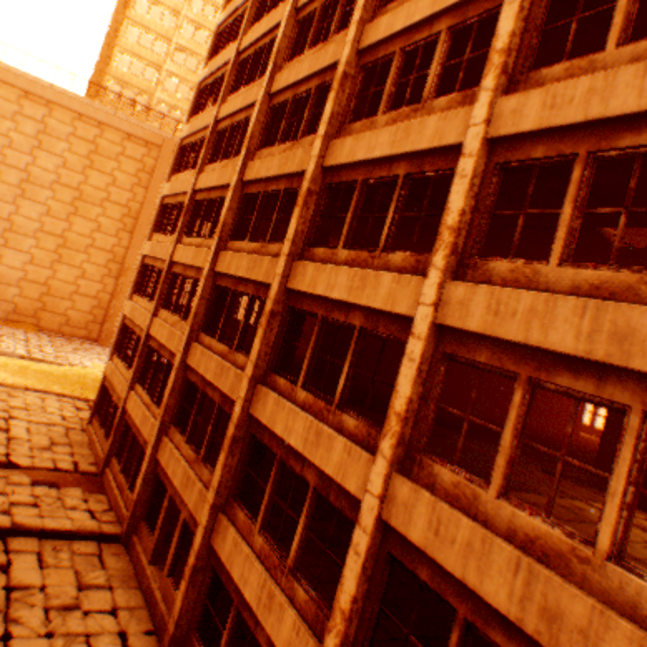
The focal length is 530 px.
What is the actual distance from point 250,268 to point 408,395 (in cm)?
736

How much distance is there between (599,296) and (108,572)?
14340 mm

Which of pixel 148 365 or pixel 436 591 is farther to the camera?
pixel 148 365

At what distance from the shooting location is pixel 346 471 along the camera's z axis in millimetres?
9218

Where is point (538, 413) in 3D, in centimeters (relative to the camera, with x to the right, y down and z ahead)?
(990, 399, 2625)

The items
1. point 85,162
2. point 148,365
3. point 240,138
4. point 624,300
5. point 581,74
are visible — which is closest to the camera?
point 624,300

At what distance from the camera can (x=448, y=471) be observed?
25.3 ft

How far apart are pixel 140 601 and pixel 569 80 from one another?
1495cm

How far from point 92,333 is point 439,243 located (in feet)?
134

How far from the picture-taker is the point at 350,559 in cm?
859

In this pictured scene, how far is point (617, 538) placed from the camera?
5878 millimetres

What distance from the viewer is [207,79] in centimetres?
2432

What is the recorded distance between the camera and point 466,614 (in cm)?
703

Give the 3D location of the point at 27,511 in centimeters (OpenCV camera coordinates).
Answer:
(-907, 563, 1635)

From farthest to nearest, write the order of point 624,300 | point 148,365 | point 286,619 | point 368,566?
point 148,365
point 286,619
point 368,566
point 624,300

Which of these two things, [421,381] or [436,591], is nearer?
[436,591]

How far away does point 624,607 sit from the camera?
5.66 metres

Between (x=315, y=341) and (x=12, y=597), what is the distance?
9437 mm

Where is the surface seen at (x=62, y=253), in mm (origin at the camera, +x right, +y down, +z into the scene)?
(-21016, -5723, 40933)

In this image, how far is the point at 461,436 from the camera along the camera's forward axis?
25.4 feet

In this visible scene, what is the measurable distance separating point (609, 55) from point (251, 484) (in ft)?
35.8

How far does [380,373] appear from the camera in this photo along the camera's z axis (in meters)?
20.9

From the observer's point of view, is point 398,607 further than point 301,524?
Yes
